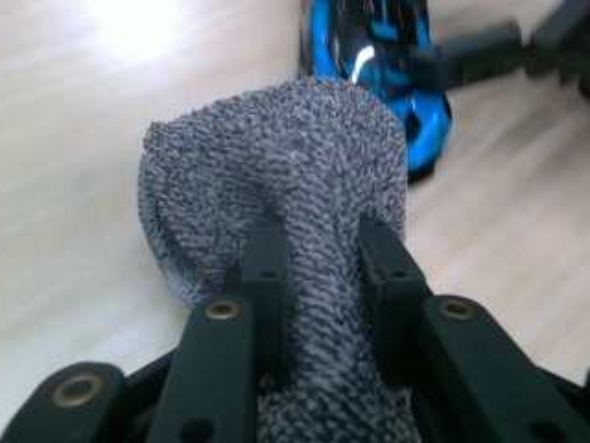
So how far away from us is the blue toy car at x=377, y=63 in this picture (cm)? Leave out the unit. 17.9
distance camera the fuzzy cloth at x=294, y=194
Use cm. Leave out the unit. 8.1
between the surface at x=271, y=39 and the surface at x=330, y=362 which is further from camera surface at x=271, y=39
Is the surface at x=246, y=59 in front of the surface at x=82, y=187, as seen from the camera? No
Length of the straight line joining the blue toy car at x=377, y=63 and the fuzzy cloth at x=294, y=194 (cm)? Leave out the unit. 12.3
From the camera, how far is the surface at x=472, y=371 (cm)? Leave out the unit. 5.3
